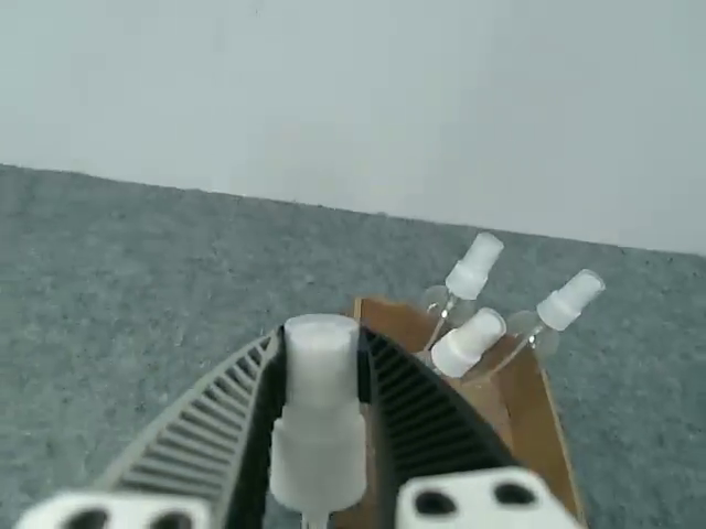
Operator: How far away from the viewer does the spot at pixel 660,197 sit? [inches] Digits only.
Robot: 24.6
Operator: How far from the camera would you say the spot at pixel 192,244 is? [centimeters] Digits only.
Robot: 45.4
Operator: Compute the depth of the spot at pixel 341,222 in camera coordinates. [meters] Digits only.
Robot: 0.543
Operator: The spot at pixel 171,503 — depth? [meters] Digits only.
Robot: 0.071
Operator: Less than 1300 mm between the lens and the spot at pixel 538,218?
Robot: yes
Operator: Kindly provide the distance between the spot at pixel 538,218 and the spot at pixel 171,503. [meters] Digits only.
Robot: 0.614
